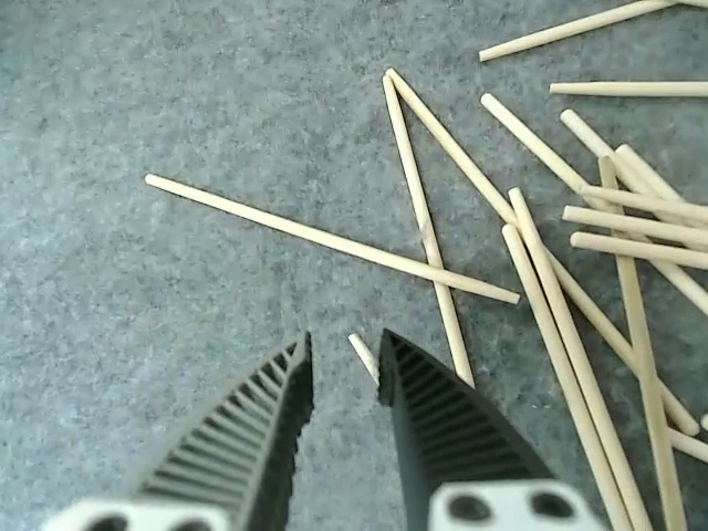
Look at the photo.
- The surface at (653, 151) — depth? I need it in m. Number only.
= 0.203
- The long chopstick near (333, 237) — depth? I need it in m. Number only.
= 0.223
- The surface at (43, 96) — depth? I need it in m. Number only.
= 0.300
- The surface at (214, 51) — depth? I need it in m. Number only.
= 0.275
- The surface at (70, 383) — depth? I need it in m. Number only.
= 0.243
